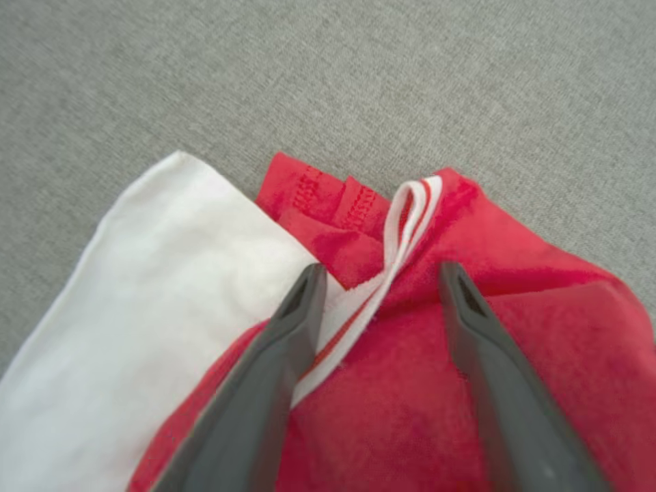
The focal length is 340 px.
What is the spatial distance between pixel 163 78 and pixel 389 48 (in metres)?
0.086

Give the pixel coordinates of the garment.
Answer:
(546, 342)

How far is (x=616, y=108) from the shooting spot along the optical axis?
0.442 ft

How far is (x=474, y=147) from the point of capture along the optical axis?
5.11 inches

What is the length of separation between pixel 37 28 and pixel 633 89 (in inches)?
9.78

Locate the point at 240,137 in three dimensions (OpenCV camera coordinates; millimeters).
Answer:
(-32, -40, 128)

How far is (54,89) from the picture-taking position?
0.130 meters

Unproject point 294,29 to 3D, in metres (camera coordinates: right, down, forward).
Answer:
(-0.013, -0.084, 0.131)

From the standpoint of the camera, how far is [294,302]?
3.58 inches

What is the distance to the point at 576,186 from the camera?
130mm

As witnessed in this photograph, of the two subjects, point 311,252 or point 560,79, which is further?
point 560,79

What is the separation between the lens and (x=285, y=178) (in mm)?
118

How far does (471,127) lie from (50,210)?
160 mm

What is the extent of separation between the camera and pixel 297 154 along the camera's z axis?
0.420 feet

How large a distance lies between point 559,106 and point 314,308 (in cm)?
13.5

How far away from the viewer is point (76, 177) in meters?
0.128
